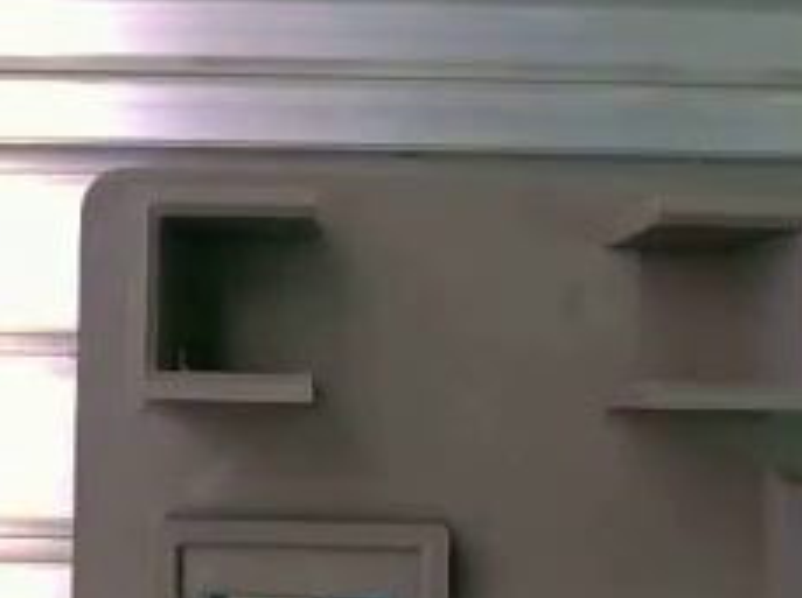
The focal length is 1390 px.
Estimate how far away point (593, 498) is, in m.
0.283
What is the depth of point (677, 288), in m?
0.284
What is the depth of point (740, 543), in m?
0.282
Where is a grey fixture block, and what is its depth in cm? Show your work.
Location: (218, 557)
Edges: (165, 562), (445, 566)
Apparent size = sqrt((445 - 165)^2 + (566 - 562)^2) = 280 px
Physical size ≈ 5.5 cm
Distance = focal length * physical size / apparent size = 1390 * 5.5 / 280 = 27.3 cm
